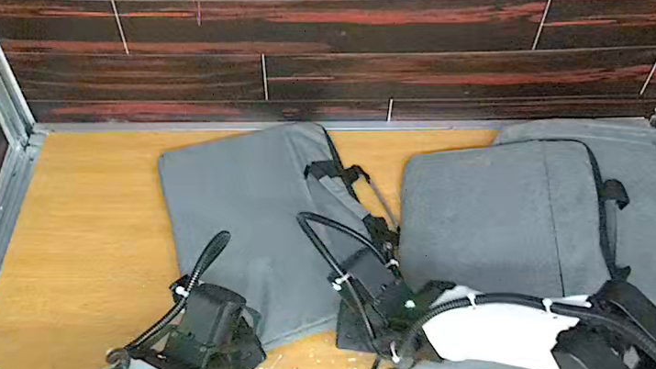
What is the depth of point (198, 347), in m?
0.722
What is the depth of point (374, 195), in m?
1.122
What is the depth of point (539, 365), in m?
0.572
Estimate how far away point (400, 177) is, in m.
1.130
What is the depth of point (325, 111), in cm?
122.7
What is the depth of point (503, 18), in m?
1.060
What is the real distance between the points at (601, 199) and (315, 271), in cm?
42.4
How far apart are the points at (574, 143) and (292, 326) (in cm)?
52.6
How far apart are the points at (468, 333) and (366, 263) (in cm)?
16.6
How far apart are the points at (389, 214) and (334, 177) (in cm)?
10.9
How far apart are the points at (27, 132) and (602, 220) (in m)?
0.985
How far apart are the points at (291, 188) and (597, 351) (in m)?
0.643
